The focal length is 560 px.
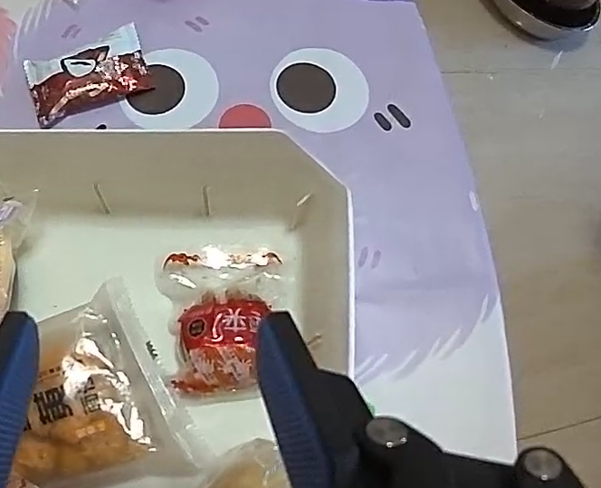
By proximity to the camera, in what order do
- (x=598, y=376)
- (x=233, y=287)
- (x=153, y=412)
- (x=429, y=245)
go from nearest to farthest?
1. (x=153, y=412)
2. (x=233, y=287)
3. (x=429, y=245)
4. (x=598, y=376)

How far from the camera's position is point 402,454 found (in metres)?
0.08

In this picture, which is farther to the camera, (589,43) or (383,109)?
(589,43)

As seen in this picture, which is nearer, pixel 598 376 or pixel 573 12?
pixel 598 376

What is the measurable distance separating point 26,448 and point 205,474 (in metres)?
0.09

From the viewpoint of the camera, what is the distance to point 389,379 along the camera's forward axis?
300mm

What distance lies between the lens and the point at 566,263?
1.08 m

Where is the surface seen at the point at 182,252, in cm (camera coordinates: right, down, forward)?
(-6.6, 0.5, 30.7)

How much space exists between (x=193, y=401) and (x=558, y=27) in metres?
1.28

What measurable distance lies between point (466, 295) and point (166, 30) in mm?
266

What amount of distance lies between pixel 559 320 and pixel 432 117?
851 millimetres

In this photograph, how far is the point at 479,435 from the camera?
0.29m

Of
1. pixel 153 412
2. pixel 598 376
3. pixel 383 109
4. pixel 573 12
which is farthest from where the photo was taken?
pixel 573 12

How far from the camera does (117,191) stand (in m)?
0.29

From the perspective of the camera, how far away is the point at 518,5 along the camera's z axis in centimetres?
118.2

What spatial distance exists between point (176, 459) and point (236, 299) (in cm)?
8.7

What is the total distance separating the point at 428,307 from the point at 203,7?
0.841ft

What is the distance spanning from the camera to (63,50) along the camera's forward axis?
34.7 centimetres

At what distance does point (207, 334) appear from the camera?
26.5cm

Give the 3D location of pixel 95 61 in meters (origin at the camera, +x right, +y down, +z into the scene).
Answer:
(-0.131, -0.119, 0.328)

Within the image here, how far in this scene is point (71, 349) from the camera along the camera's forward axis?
0.805ft

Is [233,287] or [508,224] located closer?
[233,287]

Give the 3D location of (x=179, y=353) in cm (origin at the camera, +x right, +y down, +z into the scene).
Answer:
(-6.3, 6.0, 28.9)
